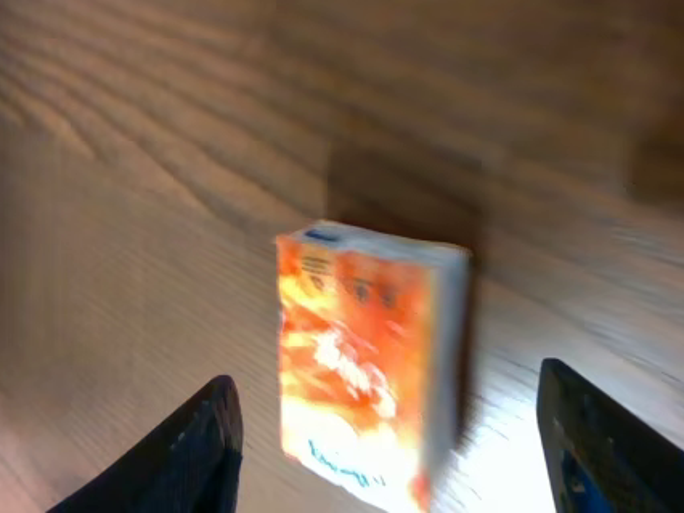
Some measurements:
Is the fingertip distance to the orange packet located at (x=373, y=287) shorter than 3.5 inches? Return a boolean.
true
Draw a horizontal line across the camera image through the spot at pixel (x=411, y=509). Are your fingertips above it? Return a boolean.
true
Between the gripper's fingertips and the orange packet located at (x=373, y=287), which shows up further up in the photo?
the orange packet located at (x=373, y=287)
